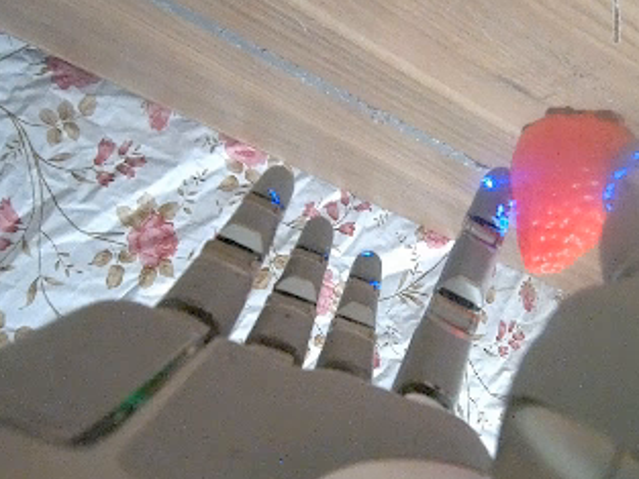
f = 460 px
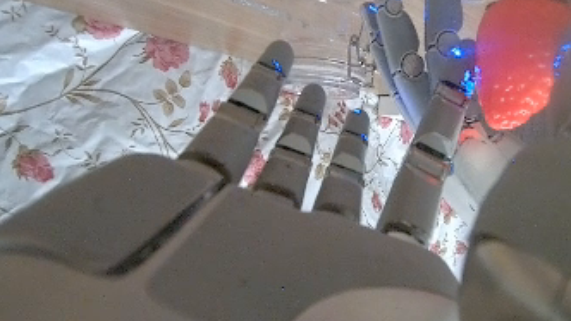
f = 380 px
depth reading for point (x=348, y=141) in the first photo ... 18 inches.
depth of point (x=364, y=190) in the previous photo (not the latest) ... 23 inches.
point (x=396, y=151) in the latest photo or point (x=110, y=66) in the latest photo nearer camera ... Point (x=110, y=66) in the latest photo.
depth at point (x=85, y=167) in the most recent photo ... 23 inches.
